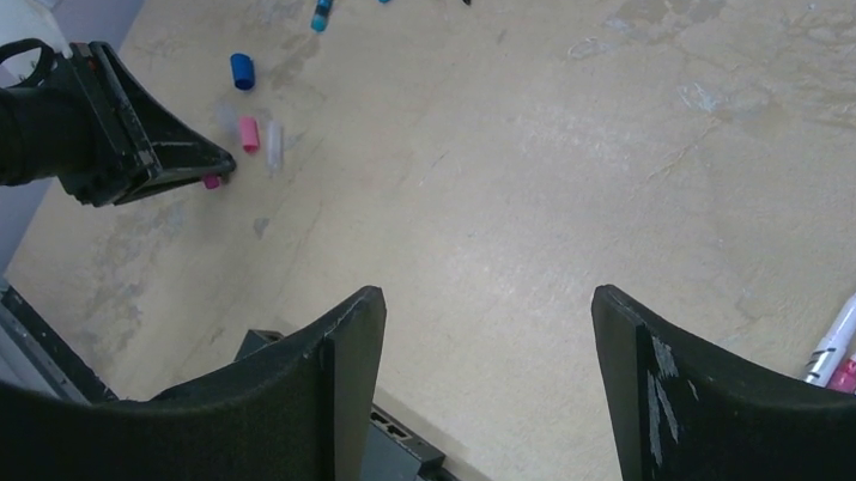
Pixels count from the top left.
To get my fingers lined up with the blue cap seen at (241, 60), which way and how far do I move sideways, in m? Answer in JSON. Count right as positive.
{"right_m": -0.219}
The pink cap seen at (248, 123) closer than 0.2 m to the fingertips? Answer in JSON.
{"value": false}
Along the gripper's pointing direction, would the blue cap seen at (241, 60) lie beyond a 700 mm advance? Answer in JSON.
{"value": false}
